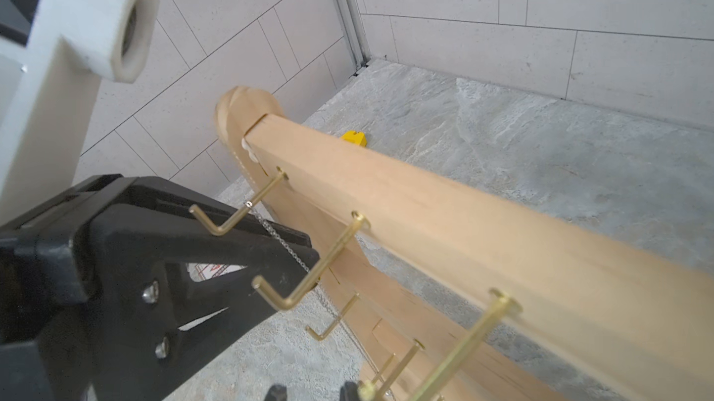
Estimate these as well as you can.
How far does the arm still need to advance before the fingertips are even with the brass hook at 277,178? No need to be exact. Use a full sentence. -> The fingertips would come level with the brass hook at 277,178 after a forward move of 5cm.
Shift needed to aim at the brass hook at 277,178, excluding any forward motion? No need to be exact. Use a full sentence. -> The sideways and vertical offset from the gripper's axis to the brass hook at 277,178 is 1cm left and 4cm up.
